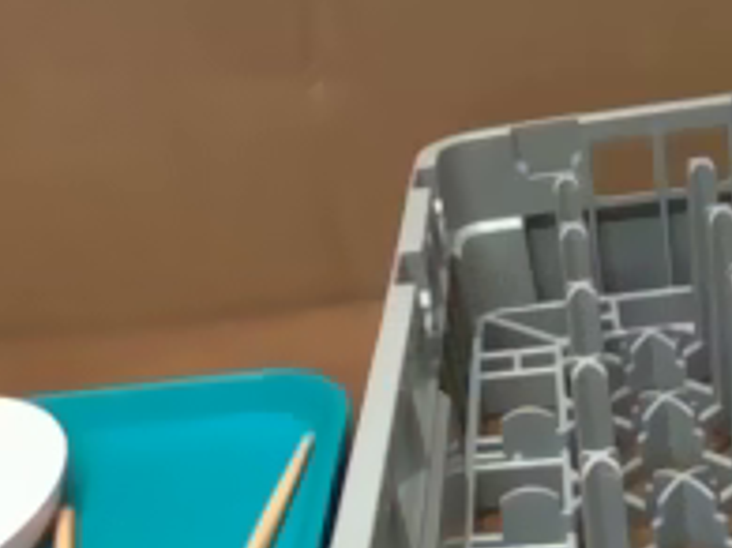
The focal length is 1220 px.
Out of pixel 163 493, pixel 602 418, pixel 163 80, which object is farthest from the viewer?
pixel 163 80

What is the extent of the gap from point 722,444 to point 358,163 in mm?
247

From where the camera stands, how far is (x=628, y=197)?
53.3cm

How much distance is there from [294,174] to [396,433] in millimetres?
328

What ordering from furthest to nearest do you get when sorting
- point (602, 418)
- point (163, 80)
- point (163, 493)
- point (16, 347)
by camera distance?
point (16, 347)
point (163, 80)
point (163, 493)
point (602, 418)

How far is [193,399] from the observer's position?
55.0 cm

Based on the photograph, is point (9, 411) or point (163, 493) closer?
point (163, 493)

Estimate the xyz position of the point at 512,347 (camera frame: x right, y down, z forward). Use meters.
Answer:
(0.062, 0.032, 0.519)

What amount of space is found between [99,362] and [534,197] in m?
0.251

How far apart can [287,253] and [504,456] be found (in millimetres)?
232

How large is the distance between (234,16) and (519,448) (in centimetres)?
27.1

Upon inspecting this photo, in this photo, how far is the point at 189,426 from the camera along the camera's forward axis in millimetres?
544

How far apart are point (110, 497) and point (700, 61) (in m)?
0.330

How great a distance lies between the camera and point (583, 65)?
580mm

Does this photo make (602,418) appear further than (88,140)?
No

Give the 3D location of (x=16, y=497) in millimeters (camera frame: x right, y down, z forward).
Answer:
(-141, 90, 488)

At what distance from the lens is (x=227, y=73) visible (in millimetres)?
611

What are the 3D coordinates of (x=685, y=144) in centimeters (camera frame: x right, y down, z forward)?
(13.7, -5.5, 52.6)

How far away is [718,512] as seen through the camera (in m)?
0.377

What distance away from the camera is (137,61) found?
61.7 cm

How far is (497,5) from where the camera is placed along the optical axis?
1.889 feet

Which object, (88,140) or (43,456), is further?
(88,140)

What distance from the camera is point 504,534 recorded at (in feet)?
1.356
